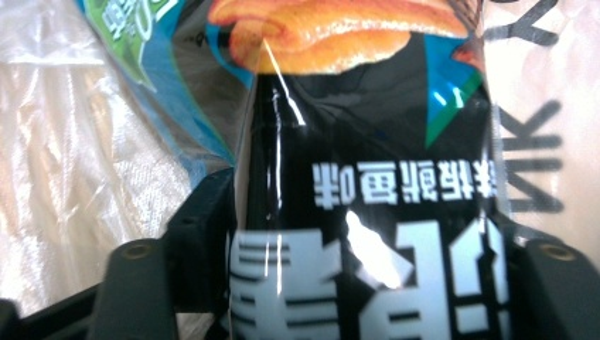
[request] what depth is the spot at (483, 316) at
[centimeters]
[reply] Roughly 5.7 centimeters.
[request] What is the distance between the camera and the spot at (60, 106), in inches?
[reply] Roughly 4.8 inches.
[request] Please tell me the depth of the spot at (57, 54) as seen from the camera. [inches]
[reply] Roughly 4.7 inches.
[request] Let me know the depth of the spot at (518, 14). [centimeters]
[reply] Roughly 13.5 centimeters.
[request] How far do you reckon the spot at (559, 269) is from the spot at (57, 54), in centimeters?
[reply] Roughly 17.2 centimeters.
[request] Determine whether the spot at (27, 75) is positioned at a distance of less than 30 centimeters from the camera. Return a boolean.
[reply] True
